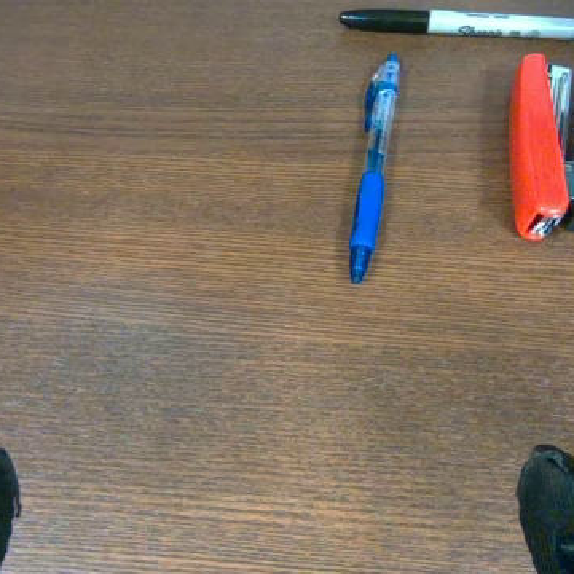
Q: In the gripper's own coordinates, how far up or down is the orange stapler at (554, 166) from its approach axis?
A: up by 2 cm
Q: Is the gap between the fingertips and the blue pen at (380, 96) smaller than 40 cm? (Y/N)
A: Y
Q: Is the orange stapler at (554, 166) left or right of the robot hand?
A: right
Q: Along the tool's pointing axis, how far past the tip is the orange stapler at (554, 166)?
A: roughly 15 cm
